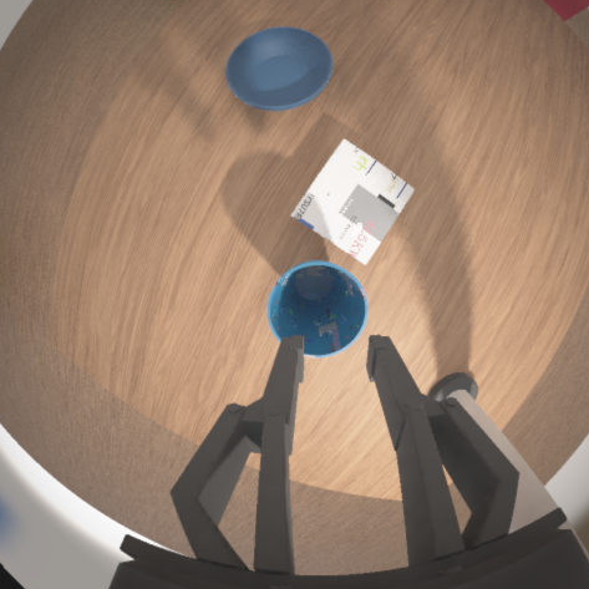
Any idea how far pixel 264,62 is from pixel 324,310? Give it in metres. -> 0.318
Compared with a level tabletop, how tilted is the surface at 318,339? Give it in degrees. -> 83
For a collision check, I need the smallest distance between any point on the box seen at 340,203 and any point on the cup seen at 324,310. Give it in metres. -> 0.019
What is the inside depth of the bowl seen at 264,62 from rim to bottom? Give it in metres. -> 0.034
